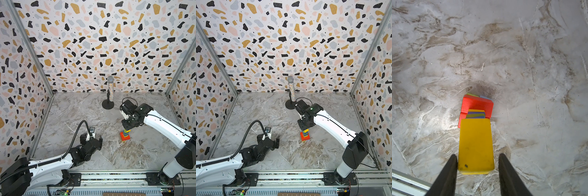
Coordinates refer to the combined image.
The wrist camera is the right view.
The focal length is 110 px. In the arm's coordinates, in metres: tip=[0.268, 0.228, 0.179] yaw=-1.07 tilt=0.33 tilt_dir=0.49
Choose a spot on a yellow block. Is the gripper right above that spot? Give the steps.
Yellow block: pixel (475, 144)
Where the gripper would land: (476, 159)
Offset right in the picture ≈ -0.002 m
Offset up in the picture ≈ 0.013 m
Picture right, in the arm's axes = (cos(yaw), sin(yaw)) = (cos(-1.07), sin(-1.07)) = (0.480, -0.877)
Picture up, in the arm's axes = (-sin(yaw), cos(yaw)) = (0.877, 0.480)
Move = offset right × picture right + offset up × picture up = -0.002 × (0.480, -0.877) + 0.013 × (0.877, 0.480) = (0.010, 0.008) m
Target = tip + move = (0.268, 0.228) + (0.010, 0.008) = (0.278, 0.236) m
Length of the move = √(0.010² + 0.008²) = 0.013 m
Lined up (within 0.02 m)? 0.013 < 0.02, so yes
